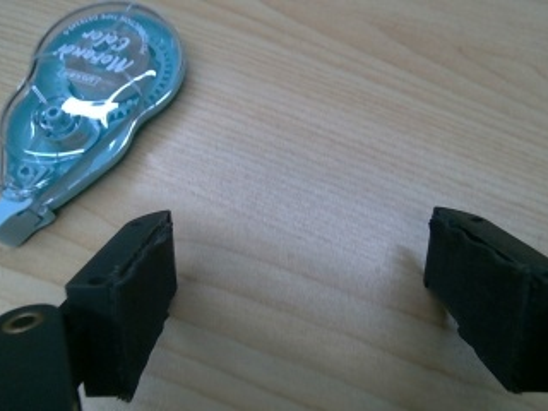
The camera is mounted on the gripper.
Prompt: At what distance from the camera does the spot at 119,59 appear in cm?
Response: 12.3 centimeters.

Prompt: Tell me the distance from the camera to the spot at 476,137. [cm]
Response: 12.8 centimeters.

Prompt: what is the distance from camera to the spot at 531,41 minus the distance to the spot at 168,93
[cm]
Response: 2.0 centimeters.

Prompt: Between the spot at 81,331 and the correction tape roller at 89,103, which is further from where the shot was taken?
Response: The correction tape roller at 89,103.

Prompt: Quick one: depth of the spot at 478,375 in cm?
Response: 9.7 centimeters.

